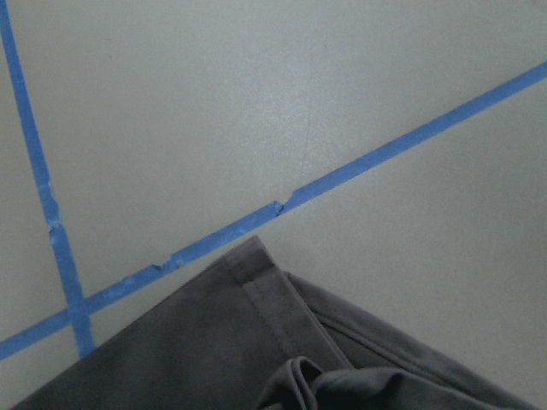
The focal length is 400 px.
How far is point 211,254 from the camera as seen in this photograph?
0.225m

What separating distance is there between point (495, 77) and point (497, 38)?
0.118 feet

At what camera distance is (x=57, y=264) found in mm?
235

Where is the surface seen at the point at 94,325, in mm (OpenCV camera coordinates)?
(-98, 66, 215)

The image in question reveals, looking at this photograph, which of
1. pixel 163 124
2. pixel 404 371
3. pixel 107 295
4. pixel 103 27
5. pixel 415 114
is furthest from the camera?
pixel 103 27

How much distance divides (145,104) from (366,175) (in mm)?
165

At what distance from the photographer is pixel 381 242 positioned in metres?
0.216

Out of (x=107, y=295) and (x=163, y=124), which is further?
(x=163, y=124)

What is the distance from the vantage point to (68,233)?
0.244m

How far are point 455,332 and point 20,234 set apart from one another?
257 millimetres

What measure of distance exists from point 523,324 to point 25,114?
0.349 meters

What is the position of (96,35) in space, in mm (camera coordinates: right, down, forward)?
(-149, -140, 329)

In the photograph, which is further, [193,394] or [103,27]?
[103,27]

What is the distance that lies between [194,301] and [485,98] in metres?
0.218

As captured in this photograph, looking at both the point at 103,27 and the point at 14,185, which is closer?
the point at 14,185

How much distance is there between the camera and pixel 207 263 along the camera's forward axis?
22.3cm

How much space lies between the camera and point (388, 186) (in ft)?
0.758

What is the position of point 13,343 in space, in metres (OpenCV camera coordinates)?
(-0.143, 0.077, 0.216)

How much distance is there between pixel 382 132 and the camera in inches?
9.82

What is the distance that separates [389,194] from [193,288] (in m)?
0.123

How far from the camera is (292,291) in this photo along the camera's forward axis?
0.688 feet

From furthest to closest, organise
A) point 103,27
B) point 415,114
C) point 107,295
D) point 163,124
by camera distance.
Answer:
point 103,27
point 163,124
point 415,114
point 107,295

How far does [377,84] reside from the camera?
0.268 metres
